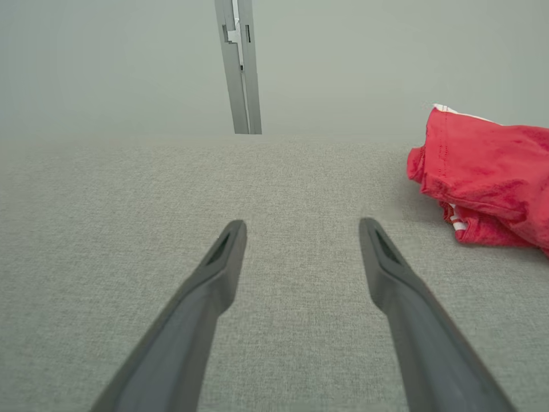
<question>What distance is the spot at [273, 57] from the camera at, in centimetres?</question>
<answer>Maybe 65.9 cm.</answer>
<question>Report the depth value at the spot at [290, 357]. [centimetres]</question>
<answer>Maybe 17.4 cm.</answer>
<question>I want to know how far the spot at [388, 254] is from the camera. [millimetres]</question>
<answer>About 89 mm from the camera.</answer>
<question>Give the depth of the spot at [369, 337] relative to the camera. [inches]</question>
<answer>7.0 in or so.</answer>
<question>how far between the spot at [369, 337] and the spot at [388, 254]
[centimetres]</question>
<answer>I get 11.6 cm.</answer>
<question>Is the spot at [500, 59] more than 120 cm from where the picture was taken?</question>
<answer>no</answer>
